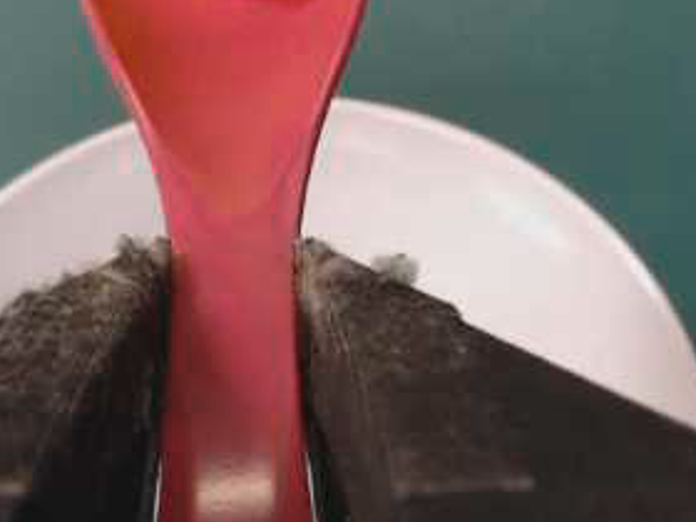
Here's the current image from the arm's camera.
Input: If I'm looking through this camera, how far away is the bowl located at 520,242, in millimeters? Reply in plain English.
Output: Along the camera's viewing axis, the bowl located at 520,242 is 332 mm out.
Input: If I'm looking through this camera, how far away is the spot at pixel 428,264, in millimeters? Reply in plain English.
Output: Along the camera's viewing axis, the spot at pixel 428,264 is 343 mm out.
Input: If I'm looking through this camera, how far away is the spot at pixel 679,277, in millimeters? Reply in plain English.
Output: Along the camera's viewing axis, the spot at pixel 679,277 is 383 mm out.
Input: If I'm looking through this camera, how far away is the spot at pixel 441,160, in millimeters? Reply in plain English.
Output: Along the camera's viewing axis, the spot at pixel 441,160 is 336 mm out.
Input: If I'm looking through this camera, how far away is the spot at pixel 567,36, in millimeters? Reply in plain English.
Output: Along the camera's viewing axis, the spot at pixel 567,36 is 422 mm out.
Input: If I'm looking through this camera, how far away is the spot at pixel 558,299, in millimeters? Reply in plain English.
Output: Along the camera's viewing axis, the spot at pixel 558,299 is 327 mm out.
